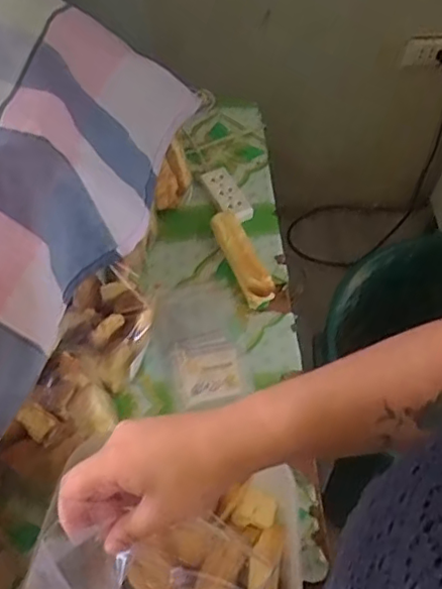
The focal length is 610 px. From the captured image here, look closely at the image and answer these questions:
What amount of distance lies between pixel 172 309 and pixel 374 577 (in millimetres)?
593

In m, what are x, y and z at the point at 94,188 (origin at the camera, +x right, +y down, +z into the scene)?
(-0.121, -0.102, 0.585)

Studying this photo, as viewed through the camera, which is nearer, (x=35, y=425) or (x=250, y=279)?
(x=35, y=425)

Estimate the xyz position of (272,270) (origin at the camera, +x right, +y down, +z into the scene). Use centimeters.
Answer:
(7.6, -3.5, 89.5)

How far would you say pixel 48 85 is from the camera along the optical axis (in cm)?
58.4

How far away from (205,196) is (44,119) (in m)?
0.429

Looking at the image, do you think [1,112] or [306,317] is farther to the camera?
[306,317]

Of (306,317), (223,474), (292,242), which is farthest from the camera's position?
(292,242)

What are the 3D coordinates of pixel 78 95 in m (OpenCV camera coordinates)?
(-0.143, -0.199, 0.607)

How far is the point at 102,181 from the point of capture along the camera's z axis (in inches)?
23.77

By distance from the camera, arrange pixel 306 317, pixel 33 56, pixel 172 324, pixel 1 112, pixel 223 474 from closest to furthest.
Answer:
pixel 223 474 → pixel 1 112 → pixel 33 56 → pixel 172 324 → pixel 306 317

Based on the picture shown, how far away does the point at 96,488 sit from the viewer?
367 millimetres

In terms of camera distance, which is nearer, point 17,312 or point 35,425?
point 17,312

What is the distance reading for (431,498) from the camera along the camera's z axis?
0.256m

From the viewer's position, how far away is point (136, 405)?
31.01 inches

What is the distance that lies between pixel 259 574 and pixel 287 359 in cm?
28.6

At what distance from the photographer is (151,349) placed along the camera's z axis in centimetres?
81.0

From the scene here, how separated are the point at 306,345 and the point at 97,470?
44.51 inches

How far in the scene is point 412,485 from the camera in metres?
0.271

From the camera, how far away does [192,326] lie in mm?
823

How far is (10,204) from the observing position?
50.5 cm

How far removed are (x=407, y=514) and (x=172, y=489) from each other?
5.56 inches

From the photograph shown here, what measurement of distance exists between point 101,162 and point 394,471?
0.437m
